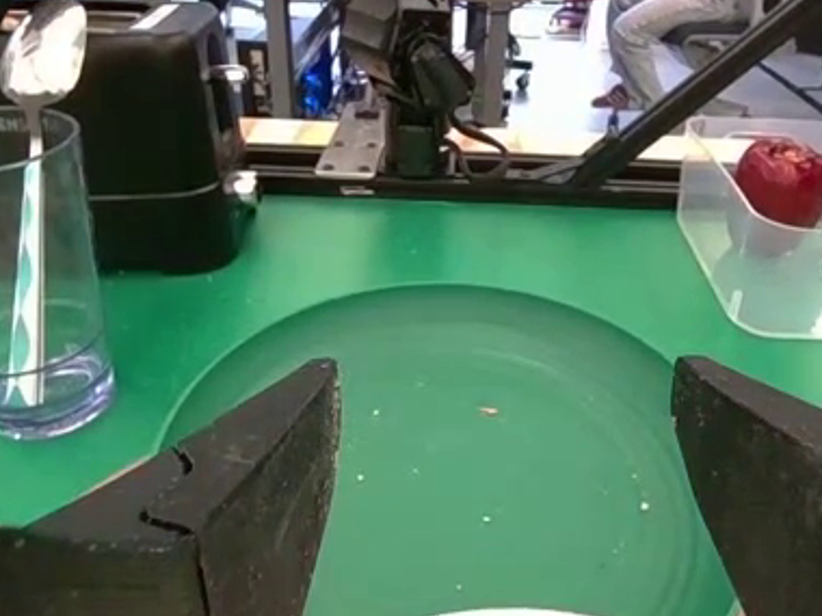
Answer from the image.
Q1. Sweeping the spoon near (37, 57) closer to the small red fruit near (786, 180): fingers go on which side of the spoon near (37, 57), right or left, in the camera view?
A. right B. left
A1. B

Q2. In a y-up frame laid over the photo, is the y component of the offset vector from the spoon near (37, 57) toward the small red fruit near (786, 180) negative or positive?
A. negative B. positive
A2. A

Q3. Placing cropped thumbnails of the spoon near (37, 57) and the small red fruit near (786, 180) side by side in their original left-to-right order, which would be at the left end, the spoon near (37, 57) or the small red fruit near (786, 180)?
A. the small red fruit B. the spoon
A3. B

